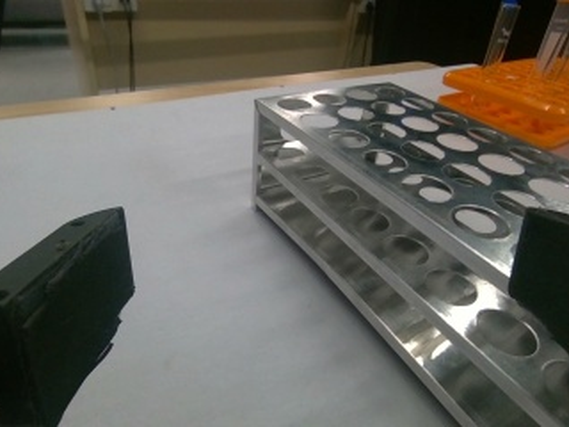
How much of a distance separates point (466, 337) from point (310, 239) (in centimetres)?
9.6

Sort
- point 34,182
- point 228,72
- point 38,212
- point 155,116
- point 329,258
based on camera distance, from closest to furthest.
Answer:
point 329,258 < point 38,212 < point 34,182 < point 155,116 < point 228,72

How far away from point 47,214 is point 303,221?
0.504 feet

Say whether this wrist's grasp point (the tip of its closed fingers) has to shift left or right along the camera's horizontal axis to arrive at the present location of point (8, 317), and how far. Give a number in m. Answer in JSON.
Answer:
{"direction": "left", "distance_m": 0.048}

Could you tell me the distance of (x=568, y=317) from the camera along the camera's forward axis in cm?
7.7

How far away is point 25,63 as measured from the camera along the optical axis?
2.533 m

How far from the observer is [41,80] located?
7.381 feet

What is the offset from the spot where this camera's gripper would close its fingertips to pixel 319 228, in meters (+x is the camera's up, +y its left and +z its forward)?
(-0.006, -0.011, 0.099)

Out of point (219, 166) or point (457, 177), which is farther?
point (219, 166)

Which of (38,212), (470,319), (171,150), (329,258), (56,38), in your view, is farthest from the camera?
(56,38)

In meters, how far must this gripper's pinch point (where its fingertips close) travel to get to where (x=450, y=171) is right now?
0.077

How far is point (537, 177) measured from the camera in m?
0.160

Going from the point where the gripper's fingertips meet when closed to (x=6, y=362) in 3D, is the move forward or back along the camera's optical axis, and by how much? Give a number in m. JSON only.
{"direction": "back", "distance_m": 0.056}

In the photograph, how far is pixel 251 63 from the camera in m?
1.689

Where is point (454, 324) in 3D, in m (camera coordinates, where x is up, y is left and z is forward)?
(-0.038, -0.058, 0.133)

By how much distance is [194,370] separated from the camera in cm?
15.6

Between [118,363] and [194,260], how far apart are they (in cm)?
6.7

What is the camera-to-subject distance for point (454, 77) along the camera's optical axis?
15.63 inches

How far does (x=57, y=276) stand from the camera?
0.064 meters

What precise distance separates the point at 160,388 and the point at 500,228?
13.6 cm

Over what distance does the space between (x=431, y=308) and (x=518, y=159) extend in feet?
0.279

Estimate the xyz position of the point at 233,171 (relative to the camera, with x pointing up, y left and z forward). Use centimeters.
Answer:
(3.1, 3.8, 29.0)

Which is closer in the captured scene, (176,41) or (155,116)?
(155,116)

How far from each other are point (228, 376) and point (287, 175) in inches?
4.17

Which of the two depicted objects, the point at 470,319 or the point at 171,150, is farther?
the point at 171,150

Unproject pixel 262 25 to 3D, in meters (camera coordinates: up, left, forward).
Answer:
(0.790, 0.094, 1.618)

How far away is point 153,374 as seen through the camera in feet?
0.503
